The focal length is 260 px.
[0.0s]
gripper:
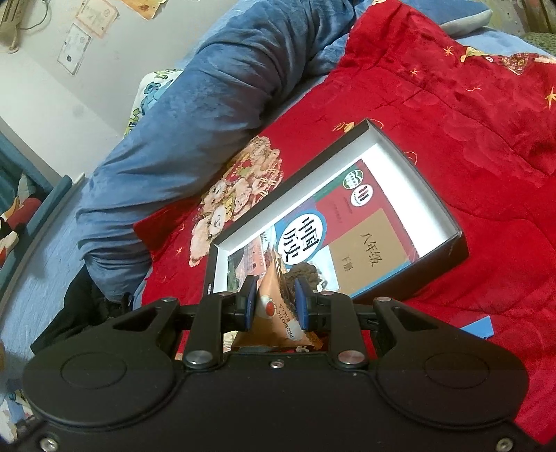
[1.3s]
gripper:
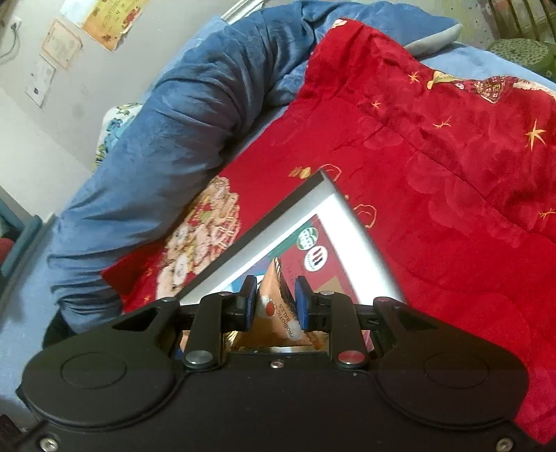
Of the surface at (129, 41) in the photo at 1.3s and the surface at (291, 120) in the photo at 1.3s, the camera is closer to the surface at (291, 120) in the photo at 1.3s.
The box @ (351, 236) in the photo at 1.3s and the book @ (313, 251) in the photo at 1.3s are 4.7cm apart.
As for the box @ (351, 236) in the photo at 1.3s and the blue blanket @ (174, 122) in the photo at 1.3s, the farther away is the blue blanket.
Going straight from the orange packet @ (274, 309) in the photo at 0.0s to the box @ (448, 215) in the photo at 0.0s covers 14.3cm.
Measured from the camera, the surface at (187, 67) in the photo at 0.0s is 56.3cm away.
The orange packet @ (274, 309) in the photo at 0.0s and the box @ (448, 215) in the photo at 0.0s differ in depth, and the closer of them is the orange packet.
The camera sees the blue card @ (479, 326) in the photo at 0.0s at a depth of 12.6cm.
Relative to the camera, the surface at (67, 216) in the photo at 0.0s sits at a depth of 89.0cm.
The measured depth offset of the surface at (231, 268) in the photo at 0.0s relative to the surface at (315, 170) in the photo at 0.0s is 5.4cm.
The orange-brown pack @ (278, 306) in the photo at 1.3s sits 12.5cm from the camera.
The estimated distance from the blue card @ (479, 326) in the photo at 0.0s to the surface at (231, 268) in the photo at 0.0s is 35.0cm.
